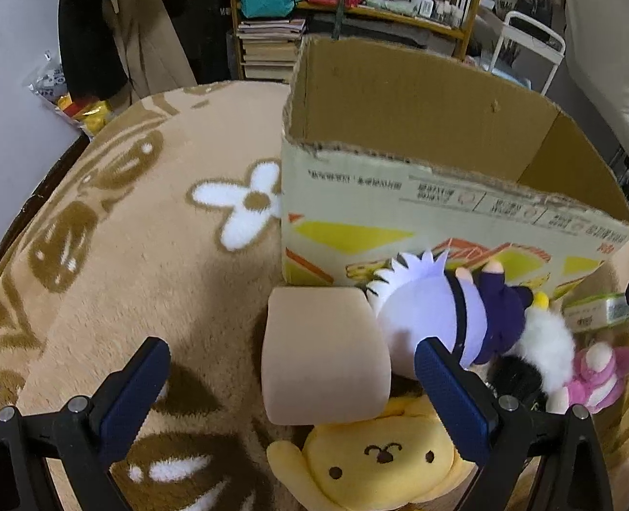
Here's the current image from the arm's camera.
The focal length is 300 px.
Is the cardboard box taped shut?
No, its top is open.
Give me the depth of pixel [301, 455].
122 millimetres
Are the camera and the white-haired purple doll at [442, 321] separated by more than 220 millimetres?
no
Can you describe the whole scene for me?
A fuzzy tan blanket with brown and white flower patterns covers the surface, and an open cardboard box sits on it with soft toys in front, including a yellow plush with a smiling face and a purple one with spiky white hair. Two black gripper jaws with blue pads come in from the bottom of the view. Behind them are a wooden shelf with stacked papers, some hanging clothes and other household clutter.
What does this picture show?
A gripper's two jaws reach over a brown patterned blanket toward several plush toys gathered in front of an open cardboard box.
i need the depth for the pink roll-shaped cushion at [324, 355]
109 millimetres
